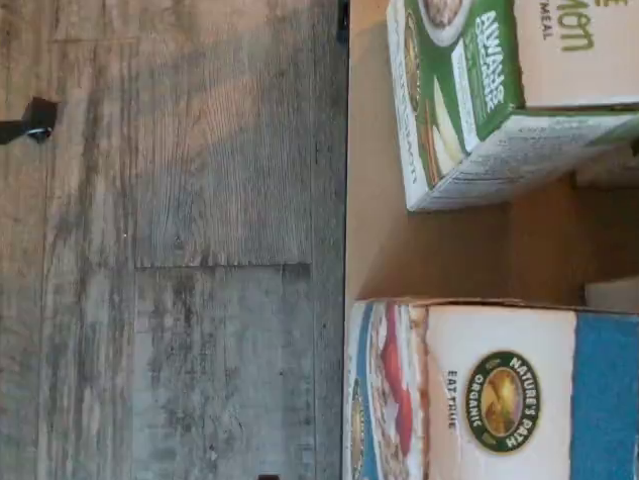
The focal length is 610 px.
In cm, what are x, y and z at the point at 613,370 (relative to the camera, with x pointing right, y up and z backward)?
(8.2, -3.6, -17.0)

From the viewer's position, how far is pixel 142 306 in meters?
0.454

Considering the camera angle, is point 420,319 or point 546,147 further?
point 546,147

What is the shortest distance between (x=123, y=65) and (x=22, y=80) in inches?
3.14

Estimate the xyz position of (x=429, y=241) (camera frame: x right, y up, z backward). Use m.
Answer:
(0.068, -0.001, -0.372)

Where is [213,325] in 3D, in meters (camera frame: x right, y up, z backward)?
(-0.079, -0.064, -0.451)

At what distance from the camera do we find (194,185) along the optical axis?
18.25 inches

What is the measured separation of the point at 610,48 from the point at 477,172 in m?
0.083

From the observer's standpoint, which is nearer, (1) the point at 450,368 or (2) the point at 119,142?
(1) the point at 450,368

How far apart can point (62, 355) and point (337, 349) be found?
20.3cm

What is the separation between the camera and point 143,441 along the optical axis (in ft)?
1.454

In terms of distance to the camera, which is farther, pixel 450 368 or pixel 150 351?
pixel 150 351

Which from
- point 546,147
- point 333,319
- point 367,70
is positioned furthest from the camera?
point 333,319

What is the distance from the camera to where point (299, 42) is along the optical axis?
0.474 meters

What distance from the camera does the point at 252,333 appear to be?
0.449 metres

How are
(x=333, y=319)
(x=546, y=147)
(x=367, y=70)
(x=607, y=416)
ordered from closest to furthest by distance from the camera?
(x=607, y=416) → (x=546, y=147) → (x=367, y=70) → (x=333, y=319)

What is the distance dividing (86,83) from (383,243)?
27.1 centimetres

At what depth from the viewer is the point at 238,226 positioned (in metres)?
0.459

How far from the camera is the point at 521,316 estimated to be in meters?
0.172

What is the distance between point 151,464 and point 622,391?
1.186 feet

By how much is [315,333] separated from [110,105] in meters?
0.235

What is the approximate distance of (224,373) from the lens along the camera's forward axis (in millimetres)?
447

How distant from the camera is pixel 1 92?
48.0cm
